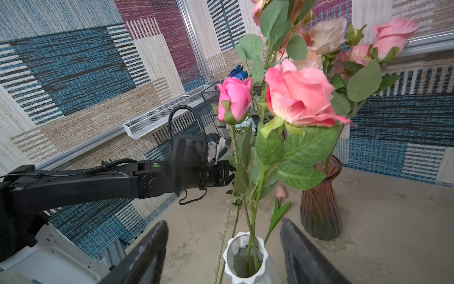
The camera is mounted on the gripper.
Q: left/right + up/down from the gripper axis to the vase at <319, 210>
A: right 0.243 meters and down 0.247 meters
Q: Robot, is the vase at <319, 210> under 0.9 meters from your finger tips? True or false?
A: true
